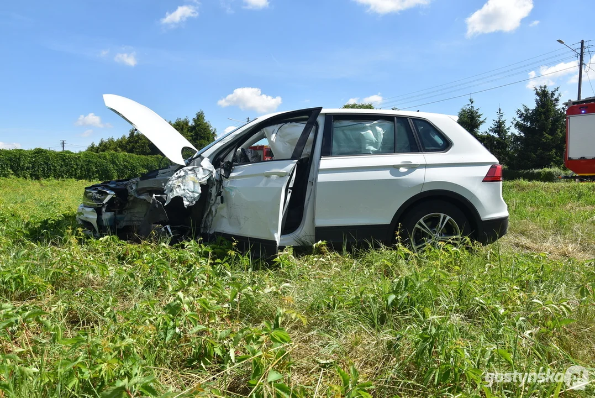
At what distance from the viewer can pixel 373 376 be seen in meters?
1.87

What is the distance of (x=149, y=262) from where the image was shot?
10.4 ft

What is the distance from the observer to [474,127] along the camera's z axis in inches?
983

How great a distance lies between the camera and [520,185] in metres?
10.7

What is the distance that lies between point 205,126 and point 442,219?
120ft

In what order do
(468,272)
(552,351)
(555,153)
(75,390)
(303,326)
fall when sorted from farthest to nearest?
(555,153), (468,272), (303,326), (552,351), (75,390)

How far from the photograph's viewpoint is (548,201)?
7352 millimetres

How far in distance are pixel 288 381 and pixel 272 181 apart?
207 cm

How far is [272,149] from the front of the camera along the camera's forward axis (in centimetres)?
439

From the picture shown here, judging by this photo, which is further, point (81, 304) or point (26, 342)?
point (81, 304)

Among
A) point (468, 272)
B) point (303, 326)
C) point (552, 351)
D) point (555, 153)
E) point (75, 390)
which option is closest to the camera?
point (75, 390)

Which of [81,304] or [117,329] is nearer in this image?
[117,329]

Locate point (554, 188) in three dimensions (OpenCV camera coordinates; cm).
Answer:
(667, -26, 963)

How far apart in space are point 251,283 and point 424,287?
1334mm

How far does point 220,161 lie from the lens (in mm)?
4043

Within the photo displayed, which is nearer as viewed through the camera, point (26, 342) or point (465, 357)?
point (465, 357)

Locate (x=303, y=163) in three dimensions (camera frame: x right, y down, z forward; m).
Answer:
(0.07, -0.38, 4.00)

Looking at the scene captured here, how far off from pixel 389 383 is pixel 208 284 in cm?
155

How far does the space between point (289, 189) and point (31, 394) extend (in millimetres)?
2559

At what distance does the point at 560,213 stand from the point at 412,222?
3712 millimetres

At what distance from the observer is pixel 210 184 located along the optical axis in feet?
12.6

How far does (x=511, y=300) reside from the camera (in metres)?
2.45

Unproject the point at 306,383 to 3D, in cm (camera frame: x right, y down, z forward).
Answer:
(5, 89, 180)
